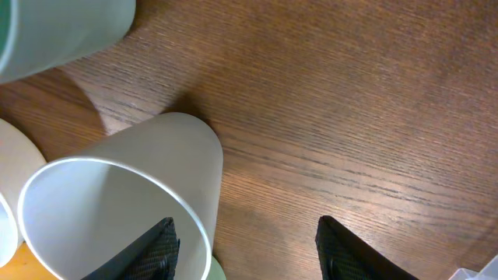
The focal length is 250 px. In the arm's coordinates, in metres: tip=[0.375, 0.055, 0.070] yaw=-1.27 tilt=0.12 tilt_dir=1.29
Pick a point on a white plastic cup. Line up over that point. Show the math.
White plastic cup: at (156, 152)
Going straight down, the gripper lands at: (260, 145)
Error right in the picture: about -0.037 m
Error up in the picture: about 0.025 m (measured in the arm's xy plane; from this camera angle, the point appears below the landing spot)
Picture right, in the arm's axes = (cos(yaw), sin(yaw)) = (cos(-1.27), sin(-1.27)) = (0.296, -0.955)
Picture up, in the arm's axes = (-sin(yaw), cos(yaw)) = (0.955, 0.296)
Move = error right * picture right + error up * picture up = -0.037 * (0.296, -0.955) + 0.025 * (0.955, 0.296) = (0.013, 0.043) m
Goal = tip + move = (0.375, 0.055) + (0.013, 0.043) = (0.388, 0.098) m
Length of the move = sqrt(0.013^2 + 0.043^2) = 0.045 m
Lined up before the move (within 0.02 m)? 0.045 >= 0.02, so no
